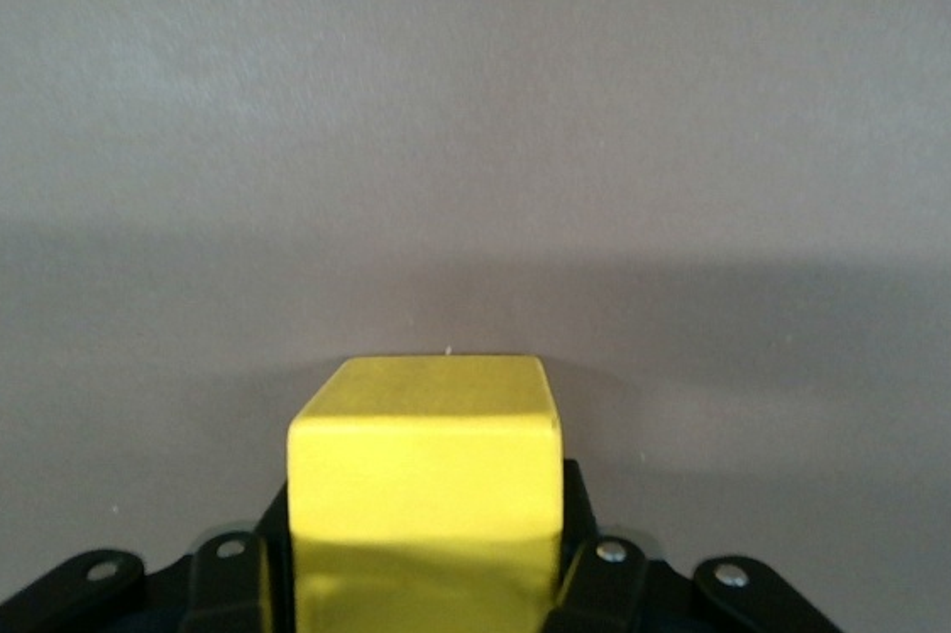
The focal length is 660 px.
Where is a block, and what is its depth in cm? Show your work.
Pixel: (423, 457)
Edge pixels: (290, 507), (560, 507)
Span in the image = 560 - 290 = 270 px
Actual span ≈ 4.9 cm
Distance from the camera = focal length * actual span / span in the image = 660 * 4.9 / 270 = 12.0 cm
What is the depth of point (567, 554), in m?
0.122
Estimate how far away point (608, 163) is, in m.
0.162
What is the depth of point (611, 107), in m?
0.160
